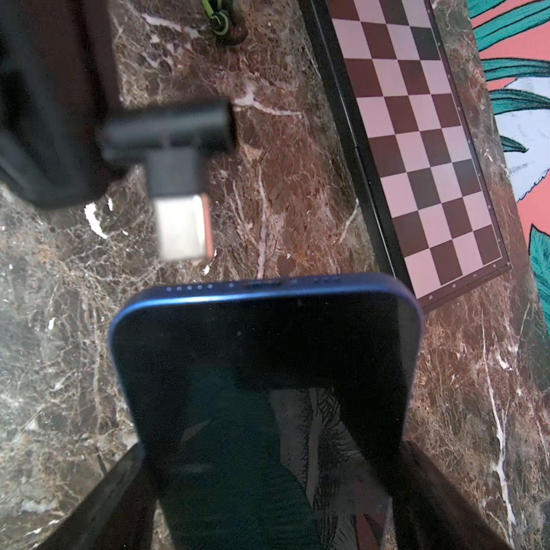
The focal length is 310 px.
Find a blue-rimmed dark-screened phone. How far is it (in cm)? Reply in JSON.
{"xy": [266, 373], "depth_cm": 7.0}
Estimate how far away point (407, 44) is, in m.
0.284
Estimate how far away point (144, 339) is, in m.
0.066
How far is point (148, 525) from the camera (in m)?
0.091
